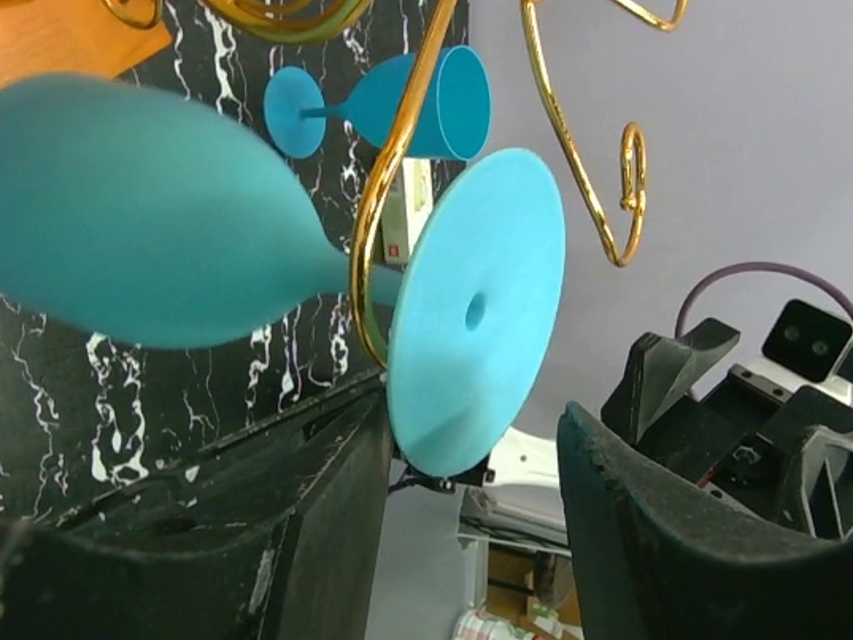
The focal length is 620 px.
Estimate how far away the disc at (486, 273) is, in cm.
13.0
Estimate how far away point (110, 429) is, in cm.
41.3
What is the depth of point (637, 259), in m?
0.787
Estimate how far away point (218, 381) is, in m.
0.491
